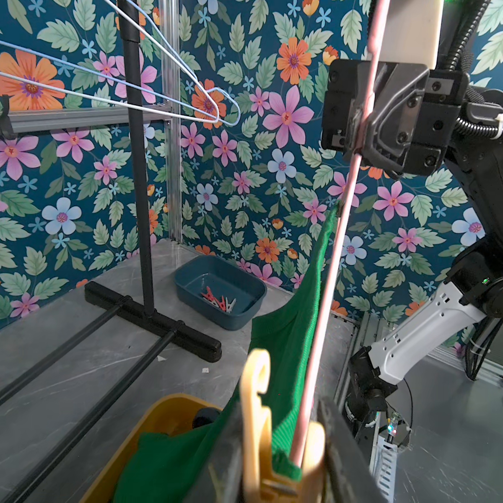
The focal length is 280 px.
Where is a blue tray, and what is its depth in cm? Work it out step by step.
Position in the image: (243, 279)
Edges: (201, 314), (233, 264)
Apparent span = √((233 - 201)² + (314 - 264)²) = 59 px
Physical span ≈ 17.5 cm
Distance = focal length · physical span / apparent span = 280 · 17.5 / 59 = 83.1 cm
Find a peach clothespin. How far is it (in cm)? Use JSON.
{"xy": [256, 418], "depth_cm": 6.8}
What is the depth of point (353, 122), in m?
0.174
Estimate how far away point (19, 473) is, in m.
0.427
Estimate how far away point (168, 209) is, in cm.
99.5
